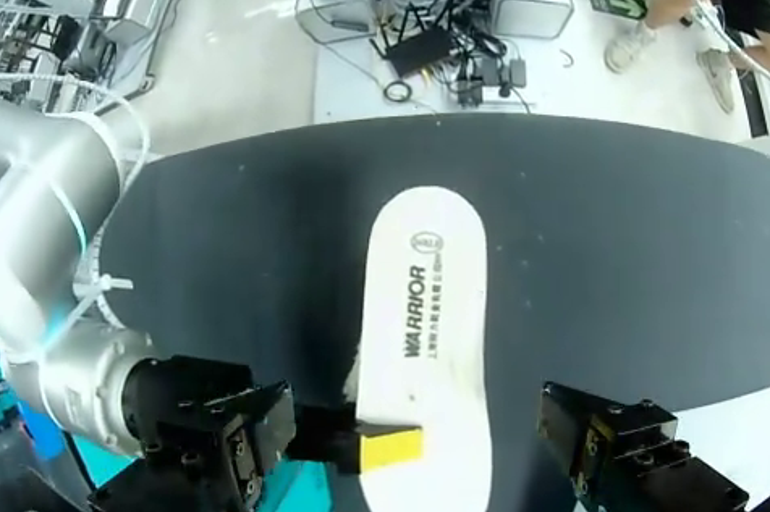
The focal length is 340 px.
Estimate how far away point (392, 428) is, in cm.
17.8
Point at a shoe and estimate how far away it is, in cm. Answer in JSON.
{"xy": [625, 47], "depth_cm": 86.2}
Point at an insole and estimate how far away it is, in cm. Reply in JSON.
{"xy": [421, 357], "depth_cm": 18.6}
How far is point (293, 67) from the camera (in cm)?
103.6
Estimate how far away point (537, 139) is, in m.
0.313
